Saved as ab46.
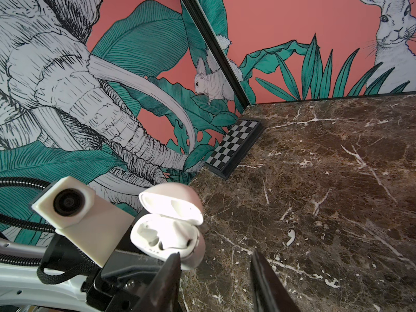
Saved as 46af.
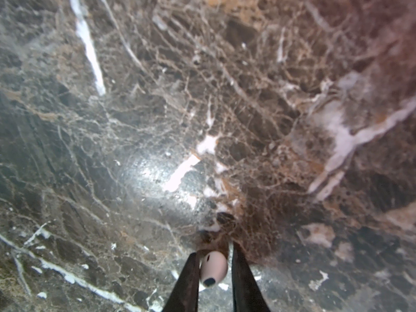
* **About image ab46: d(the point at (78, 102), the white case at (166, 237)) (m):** 0.605
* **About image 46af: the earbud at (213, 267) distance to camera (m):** 0.085
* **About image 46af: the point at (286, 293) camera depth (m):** 0.092
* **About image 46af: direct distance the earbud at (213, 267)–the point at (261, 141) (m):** 0.062
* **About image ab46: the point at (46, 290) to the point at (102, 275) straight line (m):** 0.207
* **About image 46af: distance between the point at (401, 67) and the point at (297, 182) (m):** 0.054
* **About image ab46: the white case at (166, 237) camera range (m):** 0.107
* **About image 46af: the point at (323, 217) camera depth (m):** 0.080
